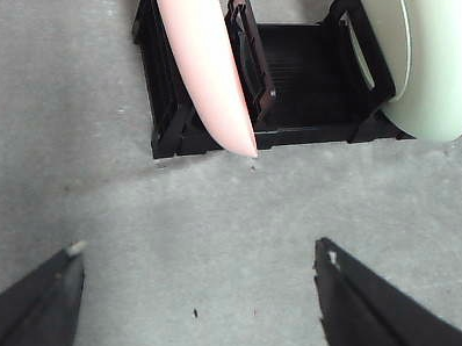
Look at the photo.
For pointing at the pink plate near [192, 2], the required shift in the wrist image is up.
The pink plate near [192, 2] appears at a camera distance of 271 millimeters.
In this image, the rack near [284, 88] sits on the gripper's right.
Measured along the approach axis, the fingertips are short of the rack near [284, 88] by 333 millimeters.
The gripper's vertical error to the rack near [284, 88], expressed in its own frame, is 54 millimeters down.
